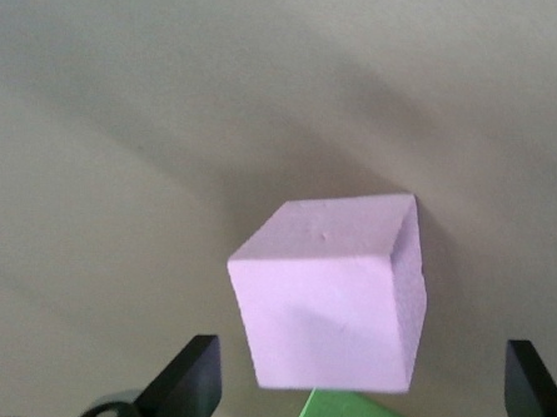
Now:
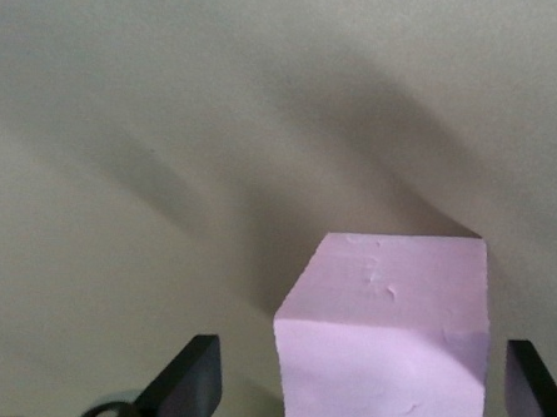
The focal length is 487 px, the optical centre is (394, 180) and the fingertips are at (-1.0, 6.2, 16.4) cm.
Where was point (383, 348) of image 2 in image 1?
[313, 277]
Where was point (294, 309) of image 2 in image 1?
[244, 254]
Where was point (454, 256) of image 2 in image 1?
[383, 207]
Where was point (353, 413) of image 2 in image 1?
[300, 336]
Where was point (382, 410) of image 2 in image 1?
[321, 330]
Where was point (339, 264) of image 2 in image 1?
[289, 222]
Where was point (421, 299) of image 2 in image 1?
[345, 239]
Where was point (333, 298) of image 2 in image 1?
[276, 244]
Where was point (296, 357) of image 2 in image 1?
[248, 292]
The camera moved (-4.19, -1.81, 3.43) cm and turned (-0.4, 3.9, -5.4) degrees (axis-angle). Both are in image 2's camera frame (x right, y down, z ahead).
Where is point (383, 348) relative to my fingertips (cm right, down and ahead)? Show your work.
Same point in image 1: (313, 277)
Lens distortion: small
With the camera's turn undone = (313, 277) rotated by (0.4, -3.9, 5.4) degrees = (270, 265)
Shift in x = 270 - 383 = -113 px
Pixels from centre = 270 - 394 = -124 px
Depth = (focal length · move right - pixels from centre · move ahead) / shift = (487 · (-4.19) - (-124) · 3.43) / (-113) = (-2040.53 - (-425.32)) / (-113) = -1615.21 / (-113) = 14.3 cm
Right of the camera = (x - centre x) · depth / focal length = (383 - 394) · 14.3 / 487 = -0.3 cm
Down from the camera = (y - centre y) · depth / focal length = (348 - 180) · 14.3 / 487 = 4.9 cm
From the fingertips = (right, down, depth) - fingertips = (-0.3, 4.9, 14.3) - (-1.0, 6.2, 16.4) = (0.7, -1.3, -2.1) cm
Between the fingers? maybe
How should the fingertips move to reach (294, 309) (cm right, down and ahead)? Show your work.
Same point in image 1: (244, 254)
Lens distortion: small
With the camera's turn undone = (244, 254) rotated by (0.4, -3.9, 5.4) degrees = (201, 236)
Shift in x = 201 - 294 = -93 px
Pixels from centre = 201 - 394 = -193 px
Depth = (focal length · move right - pixels from centre · move ahead) / shift = (487 · (-4.19) - (-193) · 3.43) / (-93) = (-2040.53 - (-661.99)) / (-93) = -1378.54 / (-93) = 14.8 cm
Right of the camera = (x - centre x) · depth / focal length = (294 - 394) · 14.8 / 487 = -3.0 cm
Down from the camera = (y - centre y) · depth / focal length = (309 - 180) · 14.8 / 487 = 3.9 cm
From the fingertips = (right, down, depth) - fingertips = (-3.0, 3.9, 14.8) - (-1.0, 6.2, 16.4) = (-2.0, -2.3, -1.6) cm
Between the fingers? no
